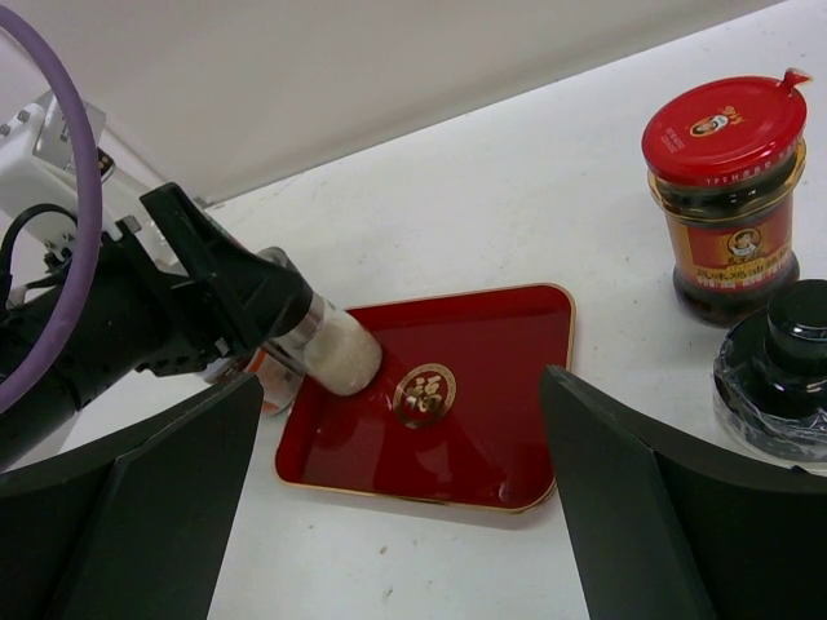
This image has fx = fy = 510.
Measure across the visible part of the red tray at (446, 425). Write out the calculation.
Physical size ≈ 16.3 cm
Opposite edges: (412, 498), (435, 298)
Size in the image = √((435 − 412)² + (498 − 298)²) = 201 px
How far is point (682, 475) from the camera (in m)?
0.07
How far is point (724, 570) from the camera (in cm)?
6.1
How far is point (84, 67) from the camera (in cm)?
72.2
